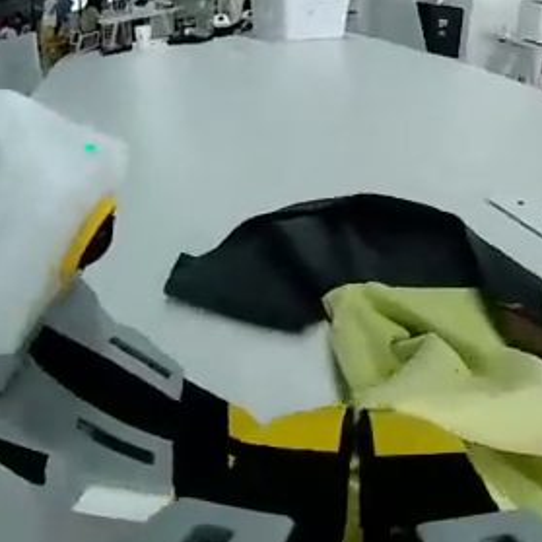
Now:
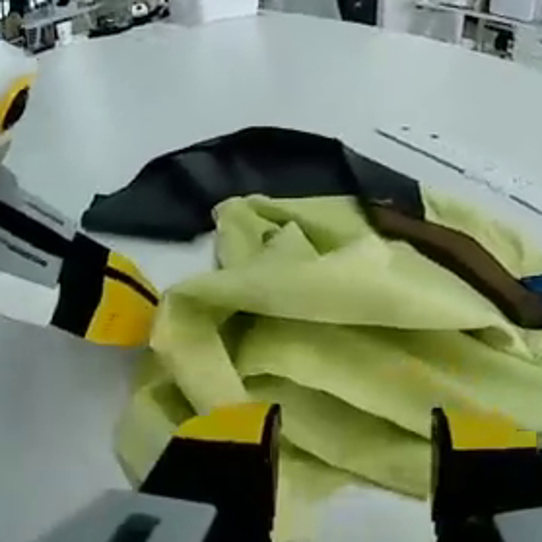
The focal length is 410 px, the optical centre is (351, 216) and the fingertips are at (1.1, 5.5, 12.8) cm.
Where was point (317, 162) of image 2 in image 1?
[435, 242]
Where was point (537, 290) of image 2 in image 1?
out of view
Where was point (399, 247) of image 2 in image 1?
[532, 365]
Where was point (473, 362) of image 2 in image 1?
out of view
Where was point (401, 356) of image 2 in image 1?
[537, 491]
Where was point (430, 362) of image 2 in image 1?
out of view
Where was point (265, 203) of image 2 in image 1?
[383, 293]
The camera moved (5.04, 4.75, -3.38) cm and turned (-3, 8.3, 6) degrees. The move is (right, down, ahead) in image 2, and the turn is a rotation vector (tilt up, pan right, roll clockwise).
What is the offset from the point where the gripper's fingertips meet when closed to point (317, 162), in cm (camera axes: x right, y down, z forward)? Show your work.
Same point in image 1: (435, 242)
Lens distortion: small
With the camera's turn undone = (435, 242) rotated by (3, -8.3, -6) degrees = (376, 215)
Shift in x = 376 - 317 = 59 px
Pixels from centre = 376 - 351 = 25 px
Depth = (focal length * move right - pixels from centre * move ahead) / shift = (410 * 5.04 - 25 * (-3.38)) / 59 = (2066.4 - (-84.5)) / 59 = 2150.9 / 59 = 36.5 cm
Right of the camera = (x - centre x) * depth / focal length = (317 - 351) * 36.5 / 410 = -3.0 cm
Down from the camera = (y - centre y) * depth / focal length = (162 - 216) * 36.5 / 410 = -4.8 cm
Offset = (right, down, depth) - fingertips = (-3.0, -4.8, 36.5) - (1.1, 5.5, 12.8) = (-4.1, -10.3, 23.7) cm
Between the fingers? no
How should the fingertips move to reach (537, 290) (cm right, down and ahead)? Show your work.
Same point in image 1: out of view, so can't triangulate
Depth: about 22.8 cm
Right of the camera: about 11.3 cm
Down from the camera: about 4.5 cm
Offset = (right, down, depth) - fingertips = (11.3, 4.5, 22.8) - (1.1, 5.5, 12.8) = (10.2, -1.0, 10.0) cm
Between the fingers? no
